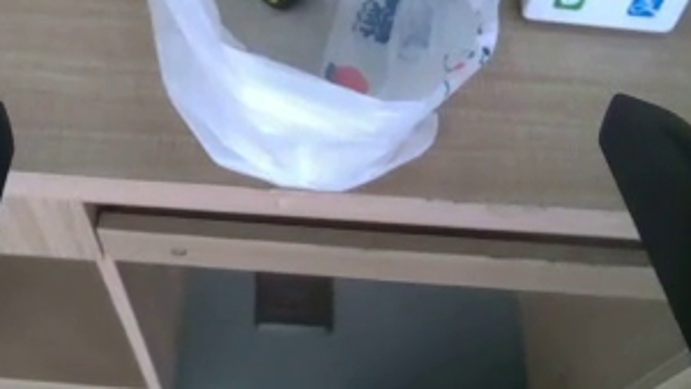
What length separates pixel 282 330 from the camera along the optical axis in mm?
1142

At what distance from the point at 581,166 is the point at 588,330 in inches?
22.08

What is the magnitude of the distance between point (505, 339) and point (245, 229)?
0.750m

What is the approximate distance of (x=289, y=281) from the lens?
1.177 metres

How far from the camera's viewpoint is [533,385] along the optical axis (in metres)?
1.121

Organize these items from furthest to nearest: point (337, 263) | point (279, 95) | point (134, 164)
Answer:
point (337, 263), point (134, 164), point (279, 95)

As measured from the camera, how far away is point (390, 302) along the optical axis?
1190mm

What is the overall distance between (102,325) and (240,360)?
0.218 meters

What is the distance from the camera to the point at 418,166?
0.446 metres

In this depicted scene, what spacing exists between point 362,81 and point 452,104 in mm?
56

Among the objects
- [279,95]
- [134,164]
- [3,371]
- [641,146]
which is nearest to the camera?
[641,146]

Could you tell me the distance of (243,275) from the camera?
1172 millimetres

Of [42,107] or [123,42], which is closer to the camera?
[42,107]

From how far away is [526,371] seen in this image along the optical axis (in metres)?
1.160

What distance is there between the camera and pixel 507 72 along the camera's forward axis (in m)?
0.492

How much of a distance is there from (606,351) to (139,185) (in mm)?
663

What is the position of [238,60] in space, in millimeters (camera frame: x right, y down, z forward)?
(-49, -60, 344)

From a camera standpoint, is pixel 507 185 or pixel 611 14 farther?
pixel 611 14

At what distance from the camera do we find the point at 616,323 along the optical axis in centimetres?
90.6

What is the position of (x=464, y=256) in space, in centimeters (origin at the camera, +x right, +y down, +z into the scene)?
(7.6, 4.1, 53.0)

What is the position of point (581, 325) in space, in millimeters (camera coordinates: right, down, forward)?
(278, 158, 988)

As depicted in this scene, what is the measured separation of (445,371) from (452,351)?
0.034 meters

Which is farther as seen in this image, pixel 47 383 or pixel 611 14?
pixel 47 383
